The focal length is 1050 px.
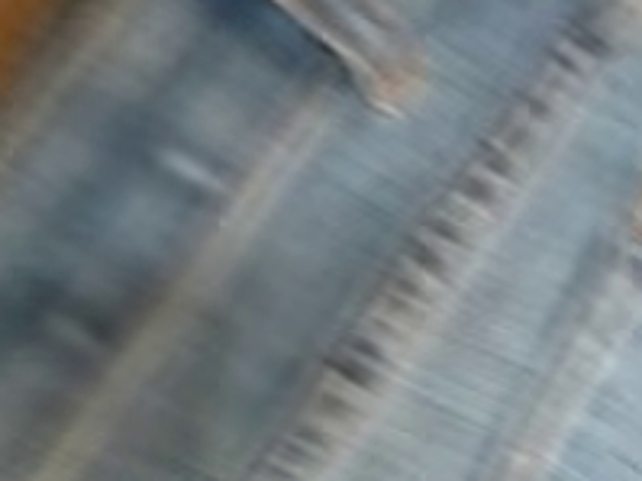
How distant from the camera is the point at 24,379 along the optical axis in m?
0.21

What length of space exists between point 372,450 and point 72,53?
0.347 ft

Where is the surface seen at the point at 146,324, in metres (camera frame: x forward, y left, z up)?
(0.219, 0.037, -0.017)

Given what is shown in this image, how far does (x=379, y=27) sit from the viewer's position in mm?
224

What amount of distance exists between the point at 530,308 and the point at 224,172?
0.240 feet

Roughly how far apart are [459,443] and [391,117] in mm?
72

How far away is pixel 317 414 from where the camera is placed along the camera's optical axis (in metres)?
0.23

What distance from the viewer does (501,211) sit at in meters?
0.23

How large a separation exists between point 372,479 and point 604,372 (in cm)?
5.6

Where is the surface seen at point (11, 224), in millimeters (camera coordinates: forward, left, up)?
(213, 64, 3)

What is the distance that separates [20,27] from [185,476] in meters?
0.10

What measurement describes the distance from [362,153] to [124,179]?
0.05 m

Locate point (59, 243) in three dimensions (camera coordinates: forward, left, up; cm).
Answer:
(21.5, 5.5, -0.1)

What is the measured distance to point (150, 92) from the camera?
0.22 meters

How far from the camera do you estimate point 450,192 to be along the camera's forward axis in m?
0.23

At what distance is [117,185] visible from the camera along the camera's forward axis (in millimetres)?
216

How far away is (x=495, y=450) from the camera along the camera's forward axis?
0.769 feet

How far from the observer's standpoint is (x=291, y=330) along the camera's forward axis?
22.5 cm
